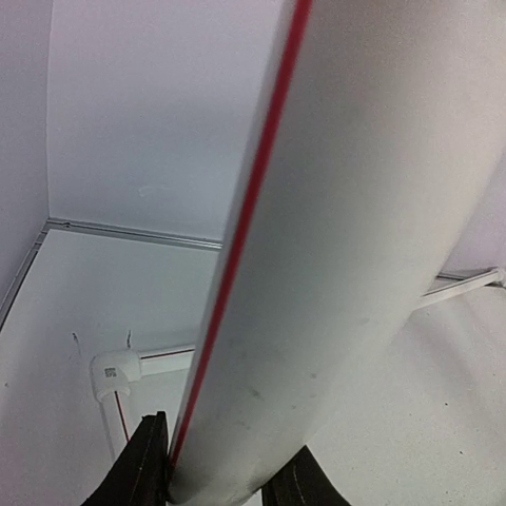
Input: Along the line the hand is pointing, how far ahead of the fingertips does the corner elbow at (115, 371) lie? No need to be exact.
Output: 0.19 meters
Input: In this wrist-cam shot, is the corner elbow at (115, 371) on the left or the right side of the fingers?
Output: left
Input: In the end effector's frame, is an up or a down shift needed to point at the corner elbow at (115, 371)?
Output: down
